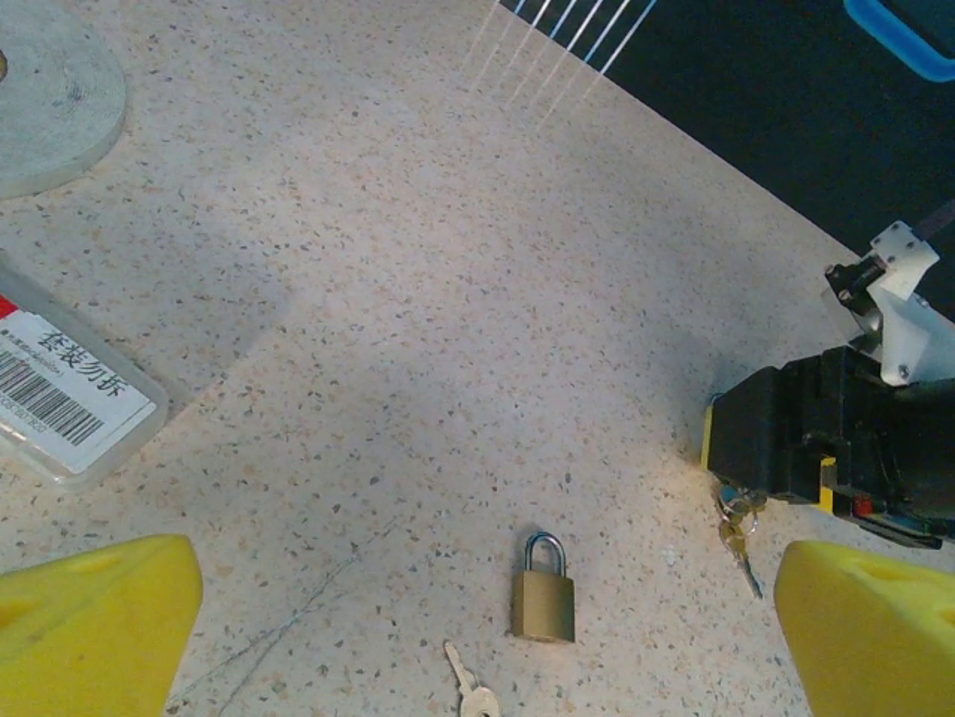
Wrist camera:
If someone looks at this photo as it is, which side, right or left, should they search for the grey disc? Left.
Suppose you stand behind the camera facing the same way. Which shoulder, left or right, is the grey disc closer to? Left.
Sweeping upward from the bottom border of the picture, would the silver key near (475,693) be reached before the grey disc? Yes.
